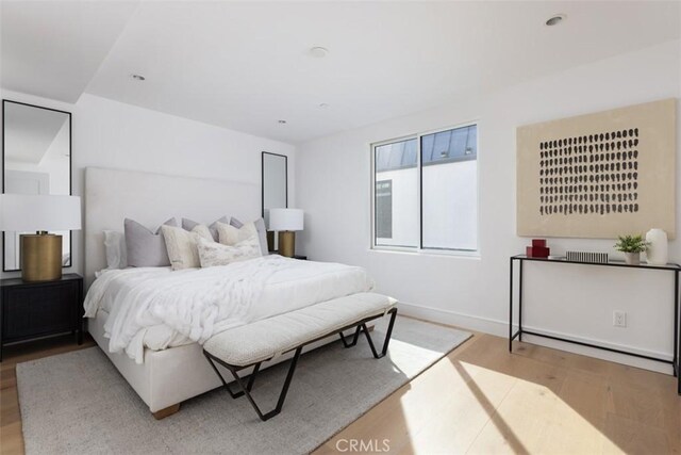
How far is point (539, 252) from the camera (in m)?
2.754
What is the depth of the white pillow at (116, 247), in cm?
322.3
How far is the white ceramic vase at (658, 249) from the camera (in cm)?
224.6
